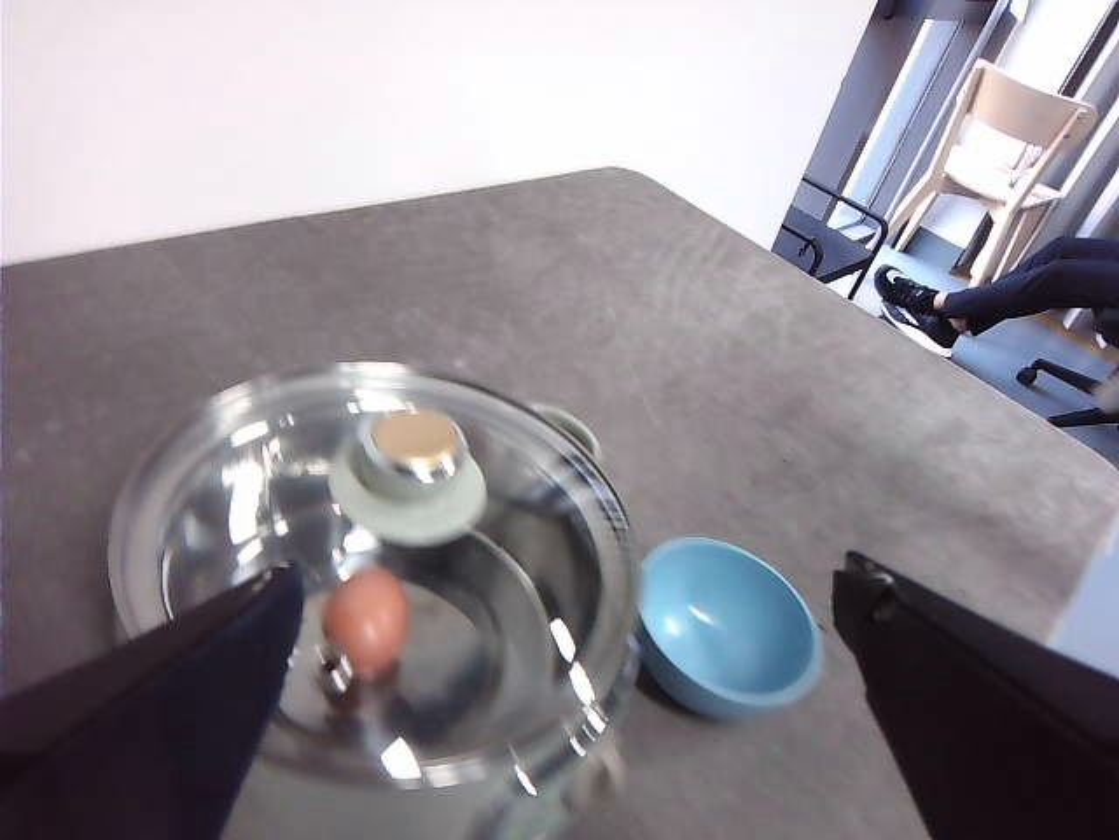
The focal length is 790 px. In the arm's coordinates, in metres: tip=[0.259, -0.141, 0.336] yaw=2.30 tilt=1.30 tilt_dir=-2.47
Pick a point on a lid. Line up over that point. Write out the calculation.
Lid: at (247, 508)
Spot straight below the gripper: below the picture
Offset right in the picture: about -0.128 m
Offset up in the picture: about 0.217 m
Picture right, in the arm's axes = (cos(yaw), sin(yaw)) = (cos(2.30), sin(2.30)) = (-0.666, 0.746)
Picture up, in the arm's axes = (-sin(yaw), cos(yaw)) = (-0.746, -0.666)
Move = offset right * picture right + offset up * picture up = -0.128 * (-0.666, 0.746) + 0.217 * (-0.746, -0.666) = (-0.077, -0.240) m
Target = tip + move = (0.259, -0.141) + (-0.077, -0.240) = (0.182, -0.381) m
Length of the move = sqrt((-0.077)^2 + (-0.240)^2) = 0.252 m
Lined up to begin with (within 0.02 m)? 0.252 >= 0.02, so no
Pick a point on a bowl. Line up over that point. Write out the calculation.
Bowl: at (726, 627)
Spot straight below the gripper: below the picture
Offset right in the picture: about 0.170 m
Offset up in the picture: about 0.255 m
Picture right, in the arm's axes = (cos(yaw), sin(yaw)) = (cos(2.30), sin(2.30)) = (-0.666, 0.746)
Picture up, in the arm's axes = (-sin(yaw), cos(yaw)) = (-0.746, -0.666)
Move = offset right * picture right + offset up * picture up = 0.170 * (-0.666, 0.746) + 0.255 * (-0.746, -0.666) = (-0.303, -0.043) m
Target = tip + move = (0.259, -0.141) + (-0.303, -0.043) = (-0.044, -0.184) m
Length of the move = sqrt((-0.303)^2 + (-0.043)^2) = 0.306 m
Lined up to begin with (within 0.02 m)? 0.306 >= 0.02, so no
